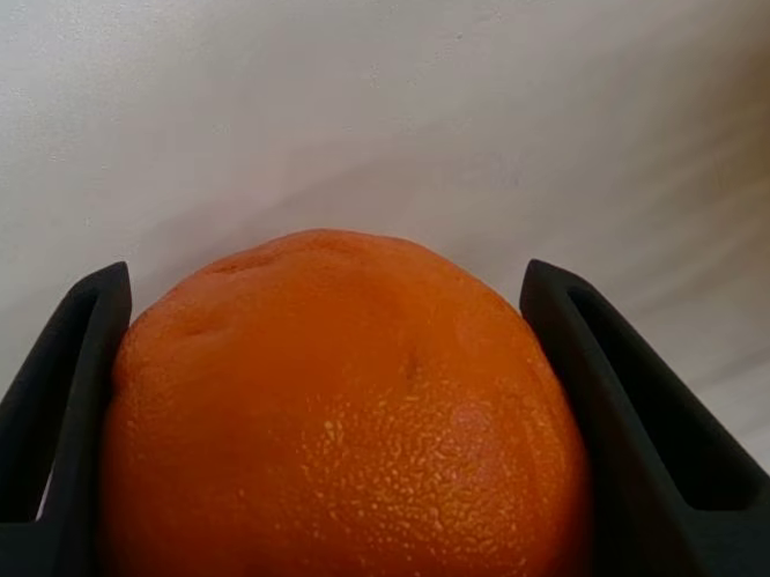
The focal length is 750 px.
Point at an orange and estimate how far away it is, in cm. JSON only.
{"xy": [345, 473], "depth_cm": 7.9}
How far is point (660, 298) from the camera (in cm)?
16.7
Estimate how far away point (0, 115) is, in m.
0.15
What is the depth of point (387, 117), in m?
0.15
